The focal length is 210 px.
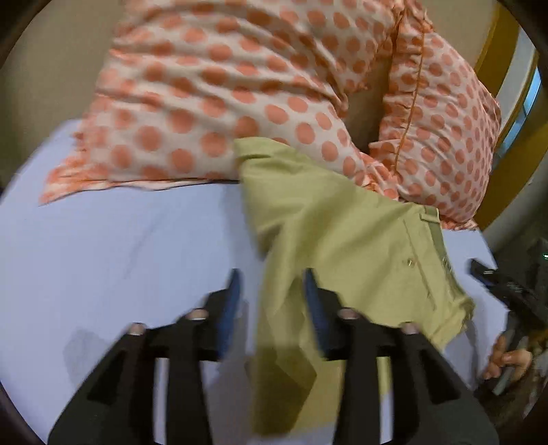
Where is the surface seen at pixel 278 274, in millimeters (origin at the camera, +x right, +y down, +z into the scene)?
(4, 31, 125)

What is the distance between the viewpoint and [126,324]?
120 mm

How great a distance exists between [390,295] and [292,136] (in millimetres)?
206

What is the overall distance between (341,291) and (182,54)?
0.984ft

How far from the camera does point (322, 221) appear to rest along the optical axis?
0.169 m

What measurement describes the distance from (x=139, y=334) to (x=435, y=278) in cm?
30.6

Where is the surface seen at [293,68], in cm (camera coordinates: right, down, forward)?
(2.7, -20.8, 22.5)

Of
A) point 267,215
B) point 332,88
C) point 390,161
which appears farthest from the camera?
point 390,161

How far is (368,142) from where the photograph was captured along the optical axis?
40.3 centimetres

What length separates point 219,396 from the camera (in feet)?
0.360

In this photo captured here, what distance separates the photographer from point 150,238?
0.172 m

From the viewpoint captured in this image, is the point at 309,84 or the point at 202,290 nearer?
the point at 202,290

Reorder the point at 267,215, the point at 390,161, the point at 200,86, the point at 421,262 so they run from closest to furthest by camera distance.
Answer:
the point at 267,215 < the point at 200,86 < the point at 421,262 < the point at 390,161

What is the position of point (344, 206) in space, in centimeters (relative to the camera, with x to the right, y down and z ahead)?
(7.0, -1.7, 20.0)

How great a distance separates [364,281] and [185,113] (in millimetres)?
245

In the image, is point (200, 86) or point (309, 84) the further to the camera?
point (309, 84)

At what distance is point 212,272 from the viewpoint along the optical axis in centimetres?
17.2

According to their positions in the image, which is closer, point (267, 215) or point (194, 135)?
point (267, 215)

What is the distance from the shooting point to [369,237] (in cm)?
20.2

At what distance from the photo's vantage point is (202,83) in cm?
18.7

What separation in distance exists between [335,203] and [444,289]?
201 millimetres

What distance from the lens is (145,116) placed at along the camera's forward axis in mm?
176

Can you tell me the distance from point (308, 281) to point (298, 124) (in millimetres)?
200
